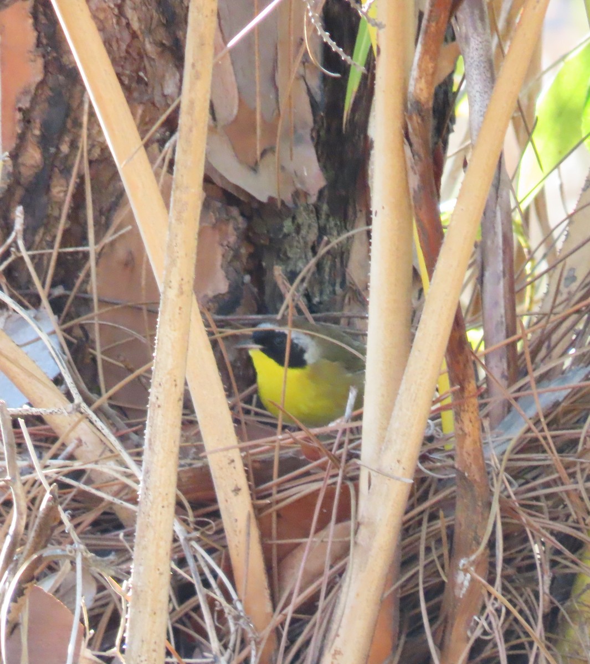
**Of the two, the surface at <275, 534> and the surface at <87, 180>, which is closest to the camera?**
The surface at <275, 534>

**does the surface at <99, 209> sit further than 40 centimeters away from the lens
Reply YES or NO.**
YES

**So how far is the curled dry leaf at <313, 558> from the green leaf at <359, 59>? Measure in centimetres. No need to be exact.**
30 centimeters

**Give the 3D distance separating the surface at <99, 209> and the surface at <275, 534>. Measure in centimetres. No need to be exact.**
27 centimeters

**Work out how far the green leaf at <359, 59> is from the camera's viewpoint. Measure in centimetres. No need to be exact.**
67 centimeters

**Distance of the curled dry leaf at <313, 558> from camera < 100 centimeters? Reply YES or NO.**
YES

